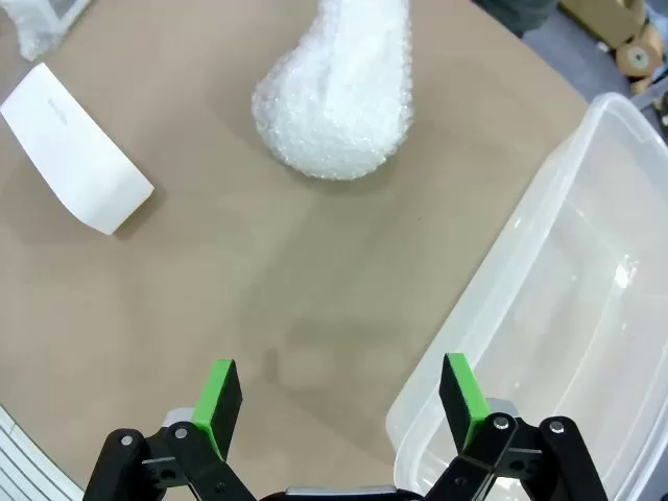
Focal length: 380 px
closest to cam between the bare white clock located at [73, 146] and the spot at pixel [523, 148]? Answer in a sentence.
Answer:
The closer one is the bare white clock located at [73, 146].
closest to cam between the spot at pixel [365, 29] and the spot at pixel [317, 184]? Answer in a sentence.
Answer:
The closer one is the spot at pixel [365, 29].
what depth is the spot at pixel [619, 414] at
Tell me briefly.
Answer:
23.8 cm from the camera.
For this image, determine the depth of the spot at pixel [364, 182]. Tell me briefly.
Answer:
Close to 28.3 cm.
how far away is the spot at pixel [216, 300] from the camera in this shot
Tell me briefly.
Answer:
Close to 25.5 cm.
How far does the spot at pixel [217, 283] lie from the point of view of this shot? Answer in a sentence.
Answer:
I'd estimate 25.7 cm.
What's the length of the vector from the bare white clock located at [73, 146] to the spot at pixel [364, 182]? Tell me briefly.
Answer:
roughly 20.5 cm
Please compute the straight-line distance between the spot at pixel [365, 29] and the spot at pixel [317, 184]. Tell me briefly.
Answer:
Best guess: 11.6 cm.
